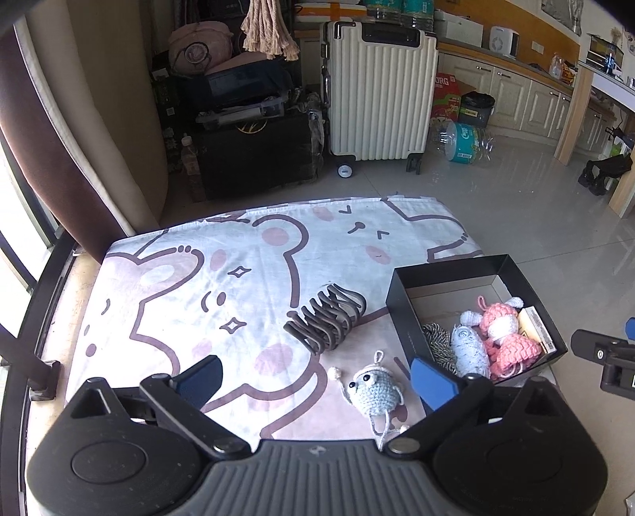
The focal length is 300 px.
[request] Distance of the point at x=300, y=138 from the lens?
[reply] I'd estimate 80.6 centimeters.
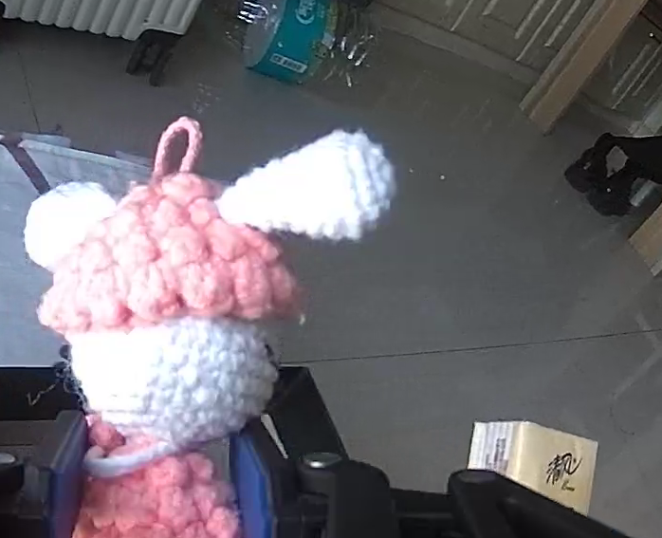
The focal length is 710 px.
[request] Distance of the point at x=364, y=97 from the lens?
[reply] I'd estimate 137.6 centimeters.
